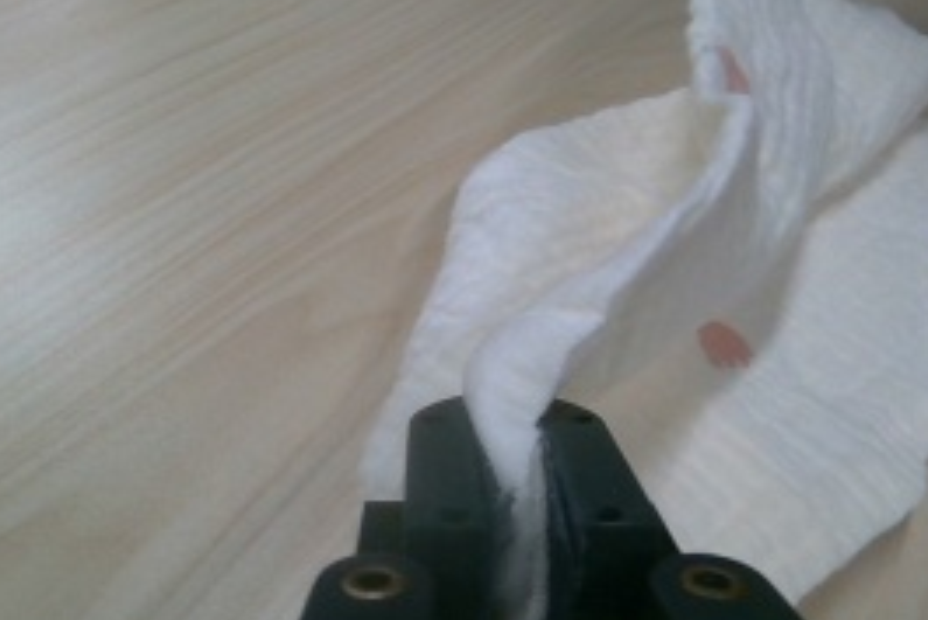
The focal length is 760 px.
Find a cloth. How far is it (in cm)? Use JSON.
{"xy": [866, 225], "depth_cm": 21.2}
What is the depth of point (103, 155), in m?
0.221
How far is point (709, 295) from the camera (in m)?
0.177
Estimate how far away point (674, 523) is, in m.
0.146
